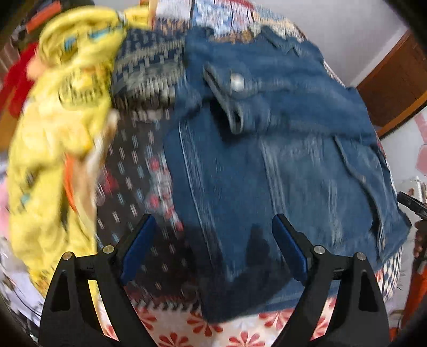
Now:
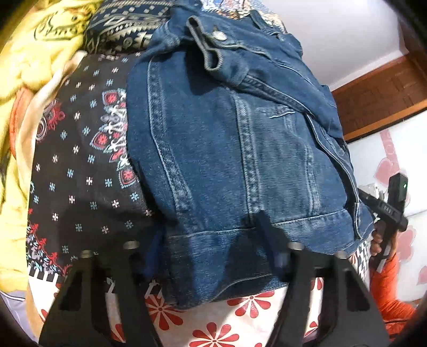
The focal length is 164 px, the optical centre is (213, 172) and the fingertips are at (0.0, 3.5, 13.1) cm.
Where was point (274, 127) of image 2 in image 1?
[300, 170]
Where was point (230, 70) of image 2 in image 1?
[254, 121]
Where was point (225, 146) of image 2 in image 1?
[257, 198]
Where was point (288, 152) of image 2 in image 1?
[313, 192]
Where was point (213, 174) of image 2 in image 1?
[246, 223]
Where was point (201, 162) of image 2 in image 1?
[236, 215]
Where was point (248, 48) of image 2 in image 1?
[267, 88]
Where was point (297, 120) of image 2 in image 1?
[325, 148]
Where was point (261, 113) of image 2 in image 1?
[288, 155]
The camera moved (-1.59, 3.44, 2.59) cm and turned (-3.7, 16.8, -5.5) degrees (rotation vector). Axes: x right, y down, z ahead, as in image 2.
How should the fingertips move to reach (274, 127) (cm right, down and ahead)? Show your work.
Same point in image 1: (300, 170)
Lens distortion: too large to triangulate
Depth ~ 14.3 cm
Right of the camera ~ 5.7 cm
Down from the camera ~ -4.2 cm
From the fingertips = (right, down, depth) - fingertips = (5.7, -4.2, 14.3) - (0.0, 3.5, 13.1) = (5.7, -7.7, 1.2) cm
Between the fingers? no
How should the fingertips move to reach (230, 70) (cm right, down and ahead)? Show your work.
Same point in image 1: (254, 121)
Lens distortion: too large to triangulate
Depth ~ 13.4 cm
Right of the camera ~ 1.6 cm
Down from the camera ~ -9.7 cm
From the fingertips = (right, down, depth) - fingertips = (1.6, -9.7, 13.4) - (0.0, 3.5, 13.1) = (1.6, -13.2, 0.3) cm
Between the fingers? no
